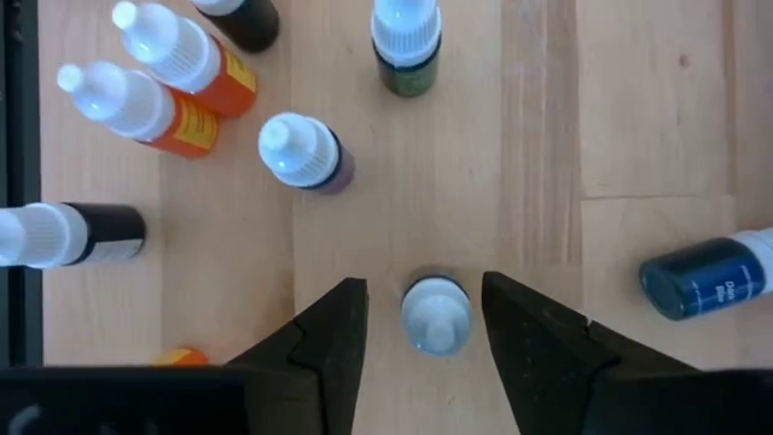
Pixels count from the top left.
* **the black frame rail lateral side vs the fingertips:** left
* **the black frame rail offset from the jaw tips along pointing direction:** 0.045m
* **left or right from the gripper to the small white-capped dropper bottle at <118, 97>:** left
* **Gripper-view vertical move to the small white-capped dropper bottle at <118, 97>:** up
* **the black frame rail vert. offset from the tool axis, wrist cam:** 0.046m up
